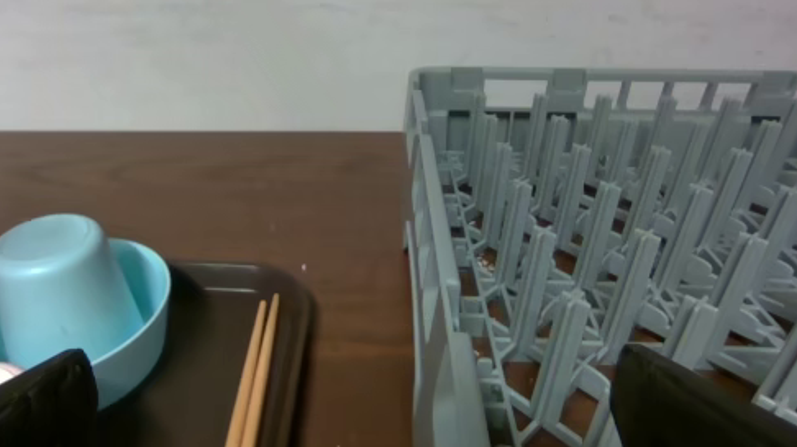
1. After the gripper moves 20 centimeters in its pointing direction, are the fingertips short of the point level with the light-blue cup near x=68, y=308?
No.
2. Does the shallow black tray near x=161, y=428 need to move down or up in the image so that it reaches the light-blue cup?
Up.
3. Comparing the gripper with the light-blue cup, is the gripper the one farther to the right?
Yes.
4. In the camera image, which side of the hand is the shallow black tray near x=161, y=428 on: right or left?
Left.
